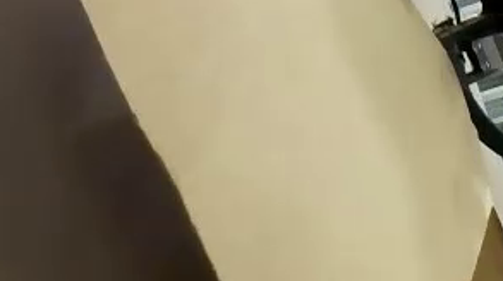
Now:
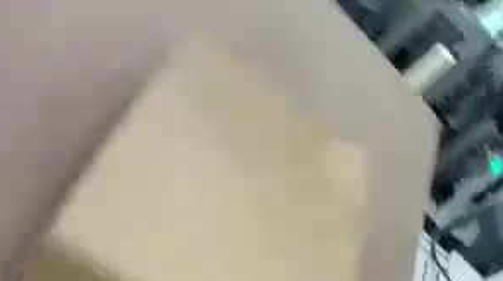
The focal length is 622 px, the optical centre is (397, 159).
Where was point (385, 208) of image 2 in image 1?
out of view
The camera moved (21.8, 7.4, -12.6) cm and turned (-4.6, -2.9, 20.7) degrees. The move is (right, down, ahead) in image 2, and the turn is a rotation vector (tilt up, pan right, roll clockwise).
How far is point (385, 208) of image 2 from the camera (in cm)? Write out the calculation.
Match in image 1: out of view, so can't triangulate
Estimated depth ≈ 71.4 cm
